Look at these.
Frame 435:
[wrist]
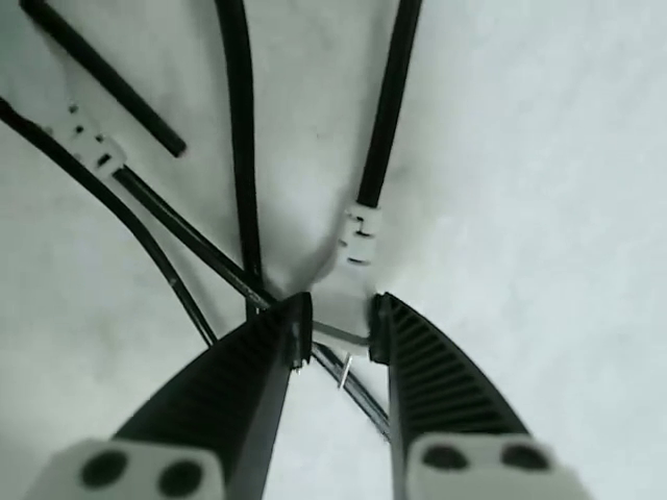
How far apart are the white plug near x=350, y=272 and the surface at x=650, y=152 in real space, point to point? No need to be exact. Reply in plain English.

About 69 millimeters apart.

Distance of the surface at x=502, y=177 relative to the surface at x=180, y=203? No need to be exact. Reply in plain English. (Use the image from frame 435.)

roughly 74 millimeters

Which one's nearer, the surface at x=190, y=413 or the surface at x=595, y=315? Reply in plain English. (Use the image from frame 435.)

The surface at x=190, y=413 is closer to the camera.

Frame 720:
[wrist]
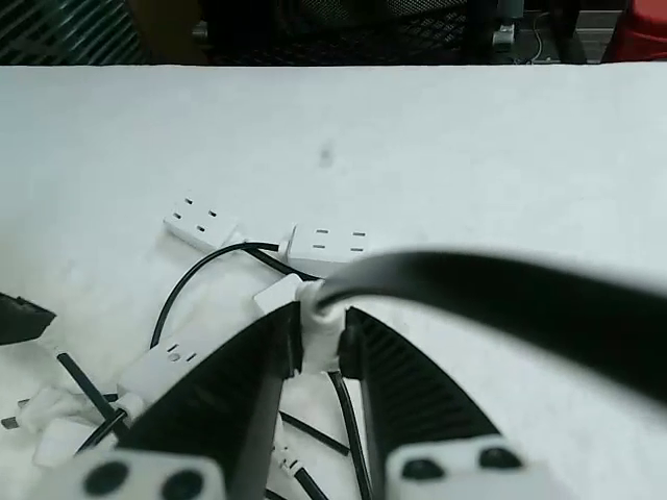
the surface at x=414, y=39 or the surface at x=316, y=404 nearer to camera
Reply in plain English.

The nearer one is the surface at x=316, y=404.

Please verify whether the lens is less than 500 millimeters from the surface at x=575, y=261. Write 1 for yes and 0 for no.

1

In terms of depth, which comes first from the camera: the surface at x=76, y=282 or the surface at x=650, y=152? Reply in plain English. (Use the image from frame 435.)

The surface at x=650, y=152 is closest.

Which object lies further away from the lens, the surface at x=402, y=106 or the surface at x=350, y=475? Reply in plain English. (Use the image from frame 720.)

That's the surface at x=402, y=106.

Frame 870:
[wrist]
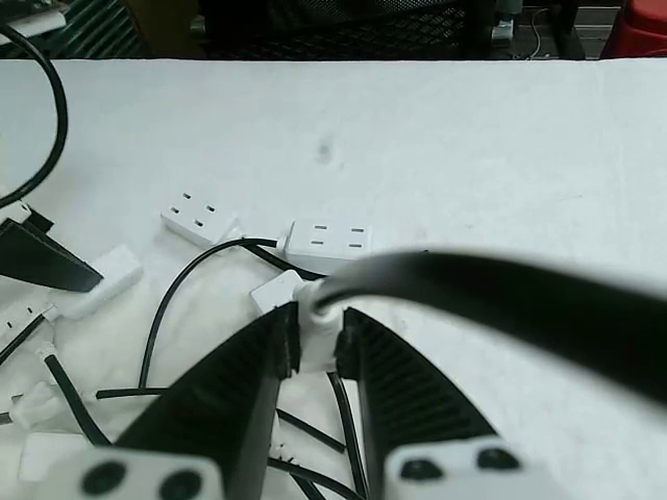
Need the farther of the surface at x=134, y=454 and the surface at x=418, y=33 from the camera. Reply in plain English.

My answer is the surface at x=418, y=33.

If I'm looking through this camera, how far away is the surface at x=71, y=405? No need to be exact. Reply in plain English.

It's 234 millimeters away.

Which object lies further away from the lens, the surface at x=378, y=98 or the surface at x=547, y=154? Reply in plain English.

The surface at x=378, y=98 is more distant.

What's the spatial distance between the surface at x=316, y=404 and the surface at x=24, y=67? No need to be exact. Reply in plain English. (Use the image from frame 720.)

About 519 millimeters, straight-line.

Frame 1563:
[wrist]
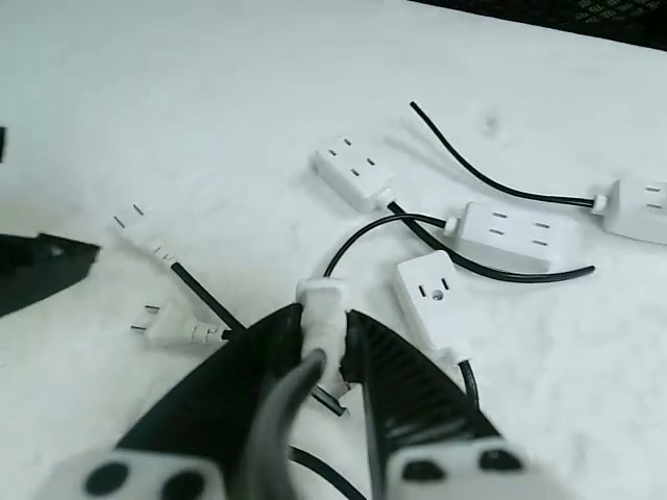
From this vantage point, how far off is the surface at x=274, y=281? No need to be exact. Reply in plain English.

It's about 262 millimeters away.

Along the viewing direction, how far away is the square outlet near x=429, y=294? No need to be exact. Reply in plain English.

I'd say 228 millimeters.

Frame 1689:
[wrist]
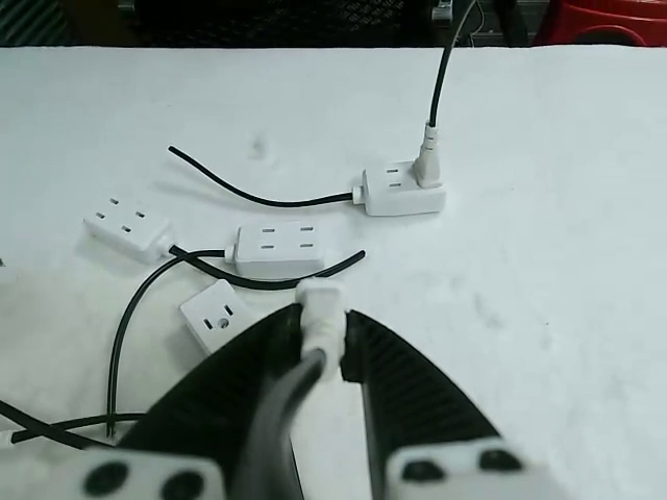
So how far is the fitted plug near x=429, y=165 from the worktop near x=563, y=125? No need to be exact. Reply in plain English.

It's about 126 millimeters.

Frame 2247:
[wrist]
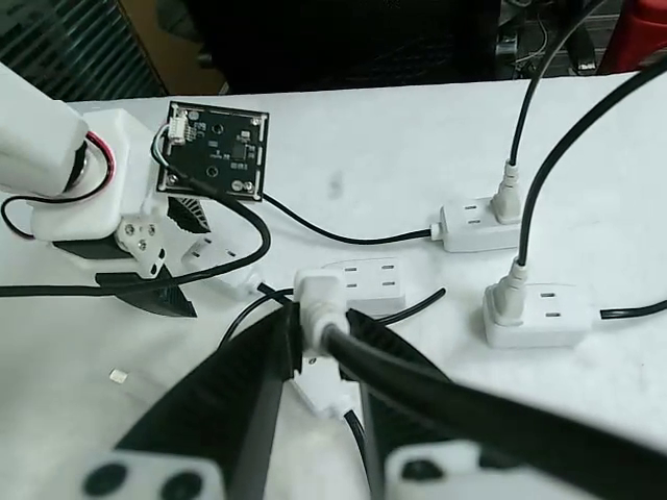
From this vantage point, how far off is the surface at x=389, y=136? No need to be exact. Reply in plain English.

374 millimeters from the camera.

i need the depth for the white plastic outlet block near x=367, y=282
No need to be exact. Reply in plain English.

It's 281 millimeters away.

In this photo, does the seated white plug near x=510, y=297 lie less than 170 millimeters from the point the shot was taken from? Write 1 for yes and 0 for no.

0

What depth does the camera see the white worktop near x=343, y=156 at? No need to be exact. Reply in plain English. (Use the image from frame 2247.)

Roughly 369 millimeters from the viewpoint.

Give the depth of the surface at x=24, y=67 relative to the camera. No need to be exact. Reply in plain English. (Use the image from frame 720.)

It's 524 millimeters away.

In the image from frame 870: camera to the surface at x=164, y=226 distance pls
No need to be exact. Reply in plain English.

Roughly 321 millimeters from the viewpoint.

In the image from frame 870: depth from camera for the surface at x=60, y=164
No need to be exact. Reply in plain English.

Roughly 387 millimeters from the viewpoint.

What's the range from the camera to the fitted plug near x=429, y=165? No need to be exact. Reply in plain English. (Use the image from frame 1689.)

272 millimeters from the camera.

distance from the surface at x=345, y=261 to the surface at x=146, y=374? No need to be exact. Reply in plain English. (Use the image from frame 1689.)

Just about 120 millimeters.

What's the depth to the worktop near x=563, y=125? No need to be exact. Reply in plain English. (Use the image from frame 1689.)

It's about 331 millimeters away.

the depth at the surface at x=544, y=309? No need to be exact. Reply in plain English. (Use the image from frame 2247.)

The camera is 242 millimeters from the surface at x=544, y=309.

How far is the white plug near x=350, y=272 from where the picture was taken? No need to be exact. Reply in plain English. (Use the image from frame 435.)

Approximately 117 millimeters.

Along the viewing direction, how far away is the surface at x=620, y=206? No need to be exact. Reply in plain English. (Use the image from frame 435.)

Roughly 104 millimeters from the viewpoint.

